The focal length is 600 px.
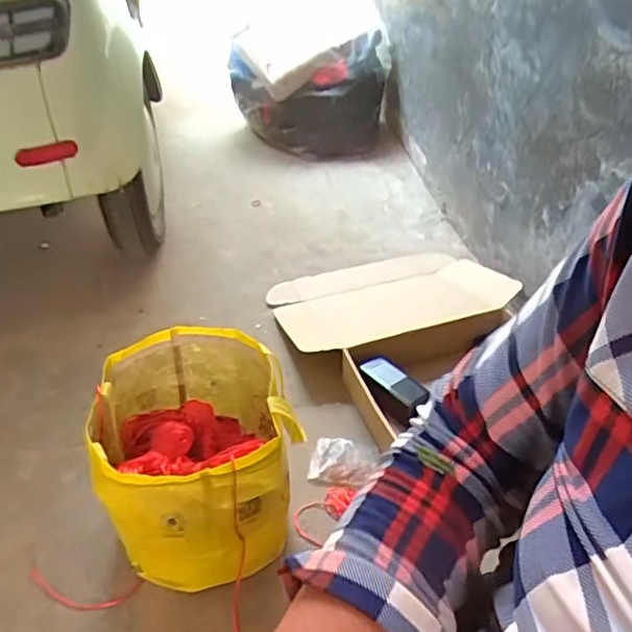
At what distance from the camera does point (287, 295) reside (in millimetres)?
1246

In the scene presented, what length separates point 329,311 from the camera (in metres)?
1.247

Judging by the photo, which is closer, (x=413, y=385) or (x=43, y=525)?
(x=43, y=525)

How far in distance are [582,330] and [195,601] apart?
0.656m

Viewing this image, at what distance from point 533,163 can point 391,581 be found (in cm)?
92.8

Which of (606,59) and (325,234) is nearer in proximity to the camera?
(606,59)

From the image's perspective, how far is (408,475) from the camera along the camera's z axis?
0.366 m

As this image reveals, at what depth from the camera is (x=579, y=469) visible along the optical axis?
0.286 m

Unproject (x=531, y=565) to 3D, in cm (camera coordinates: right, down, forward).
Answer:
(10.7, 12.4, 30.1)

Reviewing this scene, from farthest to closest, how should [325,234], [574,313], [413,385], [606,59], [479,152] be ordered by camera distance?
[325,234] > [479,152] > [413,385] > [606,59] > [574,313]

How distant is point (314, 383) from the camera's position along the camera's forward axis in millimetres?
1036

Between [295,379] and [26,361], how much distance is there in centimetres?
48.4

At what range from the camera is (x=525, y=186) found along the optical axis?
1101 millimetres

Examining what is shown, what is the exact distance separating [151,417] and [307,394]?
0.290m

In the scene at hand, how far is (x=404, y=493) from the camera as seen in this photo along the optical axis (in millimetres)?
355

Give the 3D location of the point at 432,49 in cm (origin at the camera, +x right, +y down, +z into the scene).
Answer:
(27.6, -63.3, 143.4)

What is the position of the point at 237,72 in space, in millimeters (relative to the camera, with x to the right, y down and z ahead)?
(-204, -631, 1565)

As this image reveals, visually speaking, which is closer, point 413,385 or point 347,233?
point 413,385

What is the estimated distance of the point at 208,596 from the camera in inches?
30.60

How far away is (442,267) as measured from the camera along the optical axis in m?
1.299

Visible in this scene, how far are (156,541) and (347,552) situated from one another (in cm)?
46.6

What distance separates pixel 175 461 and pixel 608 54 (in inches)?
31.92

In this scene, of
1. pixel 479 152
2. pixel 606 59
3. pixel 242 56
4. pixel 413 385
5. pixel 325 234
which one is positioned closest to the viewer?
pixel 606 59
